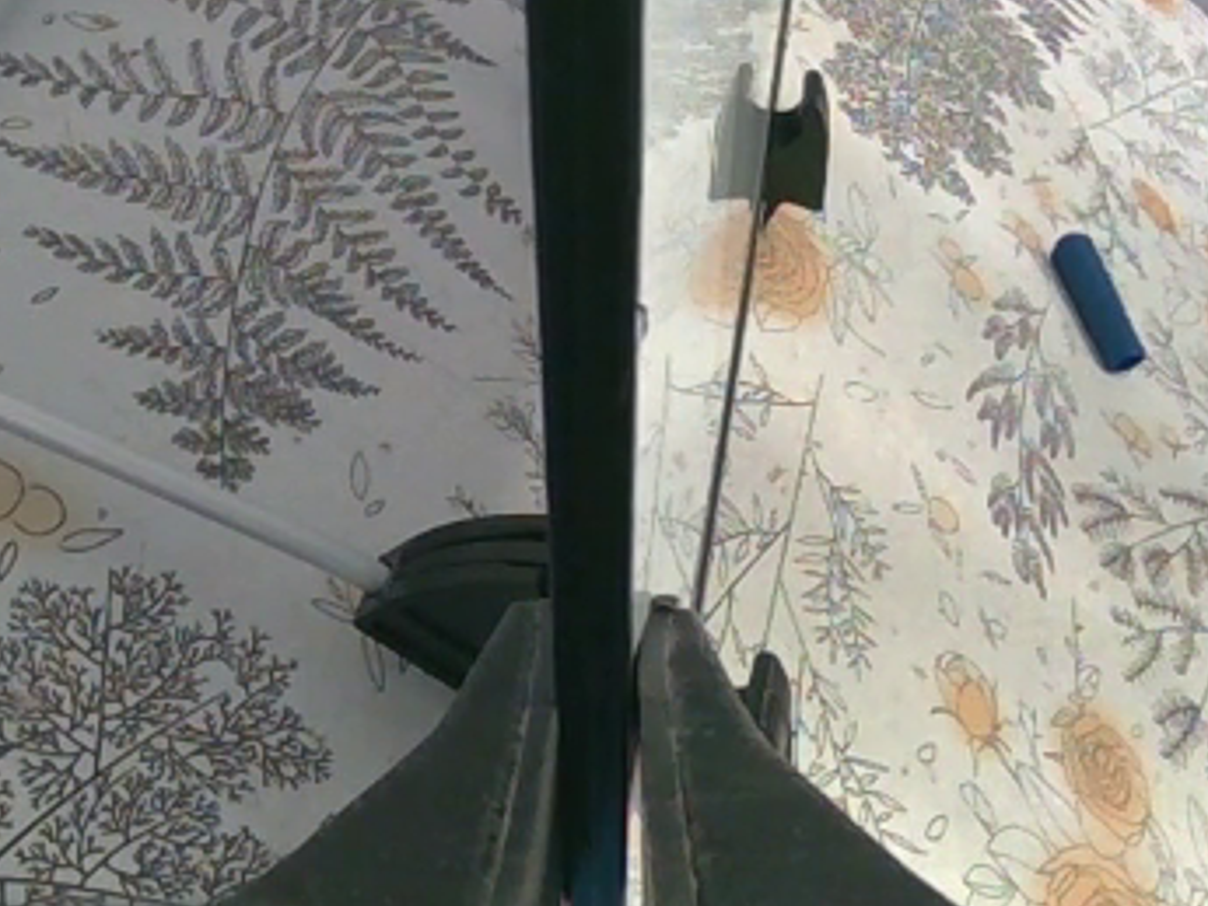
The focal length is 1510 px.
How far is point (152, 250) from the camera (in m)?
0.254
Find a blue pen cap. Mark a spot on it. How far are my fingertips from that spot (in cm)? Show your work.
Where the fingertips would meet: pixel (609, 636), depth ~ 14.9 cm
Blue pen cap: pixel (1101, 299), depth ~ 44.1 cm
Ahead = object depth - fingertip depth = 44.1 - 14.9 = 29.2 cm
Right of the fingertips ~ 14.0 cm
Down from the fingertips ~ -6.2 cm
Distance = sqrt(ahead**2 + right**2 + down**2) = sqrt(29.2**2 + 14.0**2 + (-6.2)**2) = 33.0 cm
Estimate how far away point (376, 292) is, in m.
0.279
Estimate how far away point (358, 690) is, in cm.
23.2
